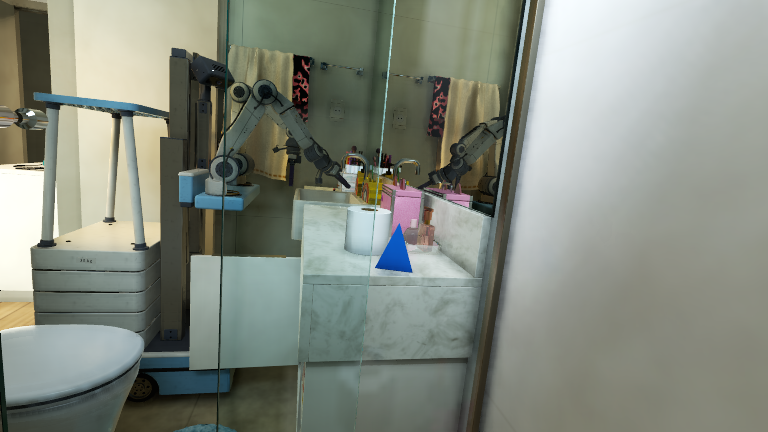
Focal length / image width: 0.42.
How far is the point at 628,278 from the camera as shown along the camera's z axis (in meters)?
0.426

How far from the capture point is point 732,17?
33.7cm

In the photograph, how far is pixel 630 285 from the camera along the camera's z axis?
42.3 cm

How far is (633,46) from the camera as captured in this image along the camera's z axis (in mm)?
438

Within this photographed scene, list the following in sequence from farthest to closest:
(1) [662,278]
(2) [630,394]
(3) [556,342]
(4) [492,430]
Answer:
(4) [492,430]
(3) [556,342]
(2) [630,394]
(1) [662,278]

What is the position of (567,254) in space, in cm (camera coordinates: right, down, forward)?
(26.1, 5.5, 52.5)

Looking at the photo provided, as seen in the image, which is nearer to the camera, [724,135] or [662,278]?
[724,135]

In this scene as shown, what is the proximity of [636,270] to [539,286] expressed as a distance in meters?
0.176

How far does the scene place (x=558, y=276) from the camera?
54.0cm

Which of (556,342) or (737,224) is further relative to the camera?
(556,342)

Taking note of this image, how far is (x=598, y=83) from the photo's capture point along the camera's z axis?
48.7 cm

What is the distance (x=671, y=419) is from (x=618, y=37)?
0.436 m

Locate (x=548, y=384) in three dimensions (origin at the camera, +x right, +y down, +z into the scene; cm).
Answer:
(24.4, 25.0, 54.7)

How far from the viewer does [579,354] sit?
492 mm

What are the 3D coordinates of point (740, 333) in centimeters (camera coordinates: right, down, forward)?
(30.6, 10.1, 31.6)

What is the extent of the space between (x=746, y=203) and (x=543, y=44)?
1.315 ft

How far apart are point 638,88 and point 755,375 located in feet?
1.004

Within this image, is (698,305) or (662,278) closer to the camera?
(698,305)

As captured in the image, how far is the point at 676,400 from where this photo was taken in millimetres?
365

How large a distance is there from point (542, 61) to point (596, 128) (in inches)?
7.31

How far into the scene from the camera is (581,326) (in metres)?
0.491

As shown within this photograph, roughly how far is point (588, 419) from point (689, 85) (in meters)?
0.406

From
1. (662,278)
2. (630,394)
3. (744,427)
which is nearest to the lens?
(744,427)
